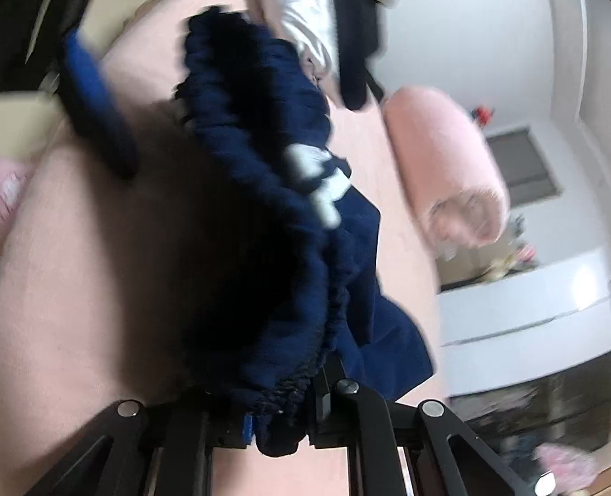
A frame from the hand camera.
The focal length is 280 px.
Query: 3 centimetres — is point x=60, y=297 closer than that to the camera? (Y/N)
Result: N.
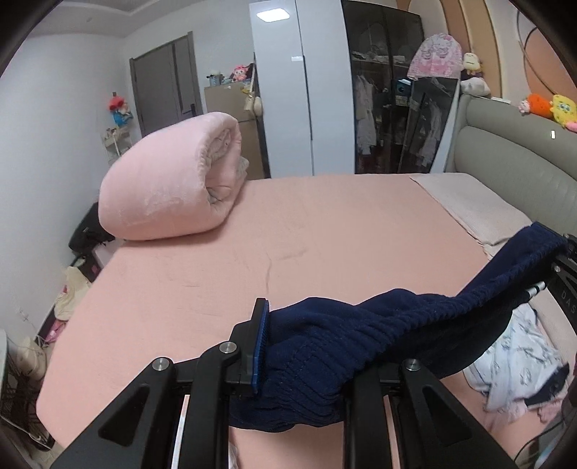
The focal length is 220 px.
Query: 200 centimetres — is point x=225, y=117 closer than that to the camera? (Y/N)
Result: Y.
